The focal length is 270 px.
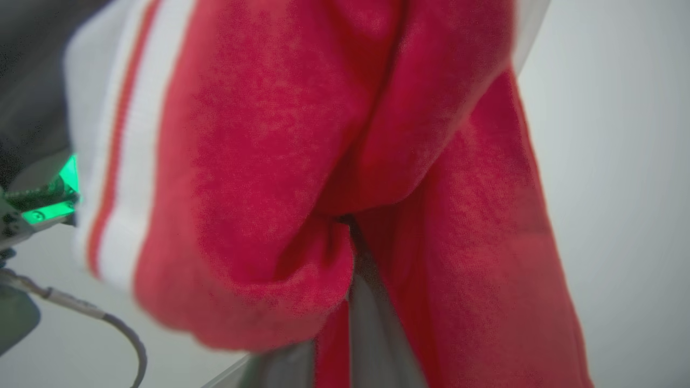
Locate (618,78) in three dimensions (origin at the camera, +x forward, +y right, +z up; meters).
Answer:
(0.366, 0.405, 0.202)

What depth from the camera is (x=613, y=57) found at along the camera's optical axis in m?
0.361

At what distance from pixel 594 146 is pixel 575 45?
161 millimetres

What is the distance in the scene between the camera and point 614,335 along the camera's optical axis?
0.470 m

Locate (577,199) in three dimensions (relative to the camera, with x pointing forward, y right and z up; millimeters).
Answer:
(451, 408, 25)

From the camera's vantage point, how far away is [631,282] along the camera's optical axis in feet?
1.412

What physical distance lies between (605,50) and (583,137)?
0.129 m

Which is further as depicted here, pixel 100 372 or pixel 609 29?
pixel 100 372

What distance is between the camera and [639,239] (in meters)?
0.408

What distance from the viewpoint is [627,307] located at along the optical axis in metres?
0.444

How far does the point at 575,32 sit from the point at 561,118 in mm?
128

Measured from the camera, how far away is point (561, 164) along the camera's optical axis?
452 mm

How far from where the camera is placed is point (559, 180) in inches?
18.11

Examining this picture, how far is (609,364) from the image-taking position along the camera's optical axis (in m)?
0.489

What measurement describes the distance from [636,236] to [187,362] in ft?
3.157

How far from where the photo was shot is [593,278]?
0.468 metres

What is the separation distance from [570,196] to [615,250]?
0.118 m

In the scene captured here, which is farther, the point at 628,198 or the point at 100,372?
the point at 100,372

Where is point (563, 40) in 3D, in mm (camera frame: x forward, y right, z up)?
(392, 340, 272)
